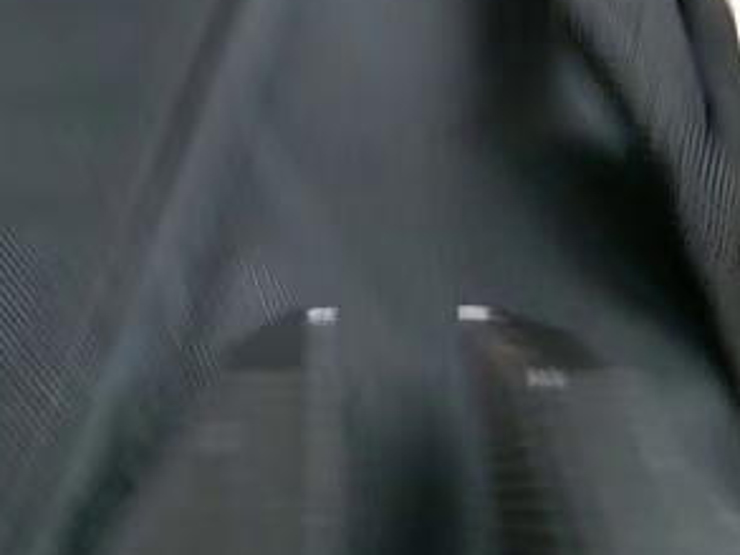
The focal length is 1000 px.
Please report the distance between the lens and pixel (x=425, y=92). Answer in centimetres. 15.1 centimetres
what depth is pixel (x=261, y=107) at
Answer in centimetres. 13.7 centimetres
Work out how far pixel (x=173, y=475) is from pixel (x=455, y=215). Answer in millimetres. 77 millimetres
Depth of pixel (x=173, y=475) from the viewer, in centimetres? 6.8 centimetres
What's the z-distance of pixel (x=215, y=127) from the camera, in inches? 5.1 inches
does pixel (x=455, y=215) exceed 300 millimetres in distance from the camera no
